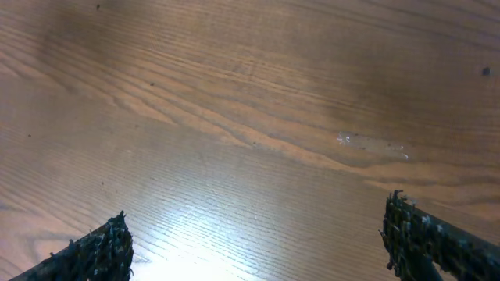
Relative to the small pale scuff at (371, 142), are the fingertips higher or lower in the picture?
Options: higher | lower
lower
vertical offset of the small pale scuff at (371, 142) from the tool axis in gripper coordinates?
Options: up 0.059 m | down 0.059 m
down 0.059 m
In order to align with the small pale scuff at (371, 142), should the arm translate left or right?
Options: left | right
right
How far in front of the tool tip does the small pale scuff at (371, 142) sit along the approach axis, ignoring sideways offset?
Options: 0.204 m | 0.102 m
0.204 m
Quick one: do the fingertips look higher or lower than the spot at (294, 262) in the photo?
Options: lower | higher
higher
